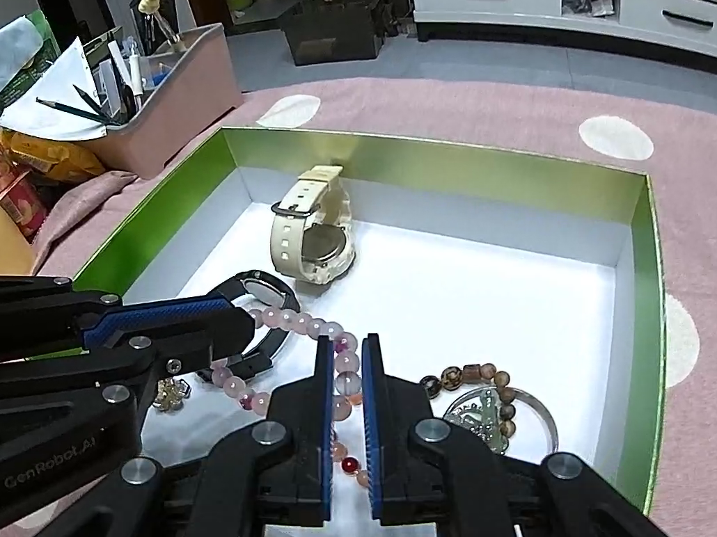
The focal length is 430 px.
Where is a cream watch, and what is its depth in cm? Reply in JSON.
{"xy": [304, 215], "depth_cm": 22.4}
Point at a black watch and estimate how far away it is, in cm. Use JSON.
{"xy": [265, 287], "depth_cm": 23.7}
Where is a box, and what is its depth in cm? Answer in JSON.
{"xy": [521, 262], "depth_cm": 24.6}
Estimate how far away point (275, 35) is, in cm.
214.3
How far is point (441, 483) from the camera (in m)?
0.070
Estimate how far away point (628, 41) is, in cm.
131.2
